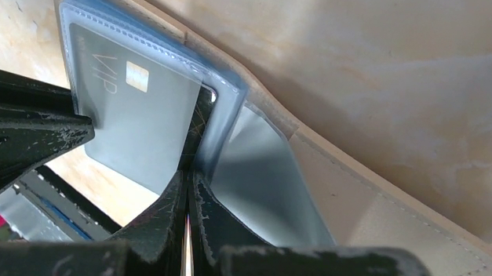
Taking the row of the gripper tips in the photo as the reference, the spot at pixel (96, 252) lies below it.
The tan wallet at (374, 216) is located 3.0 inches from the end effector's fingertips.
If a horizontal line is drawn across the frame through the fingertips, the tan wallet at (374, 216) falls below it.
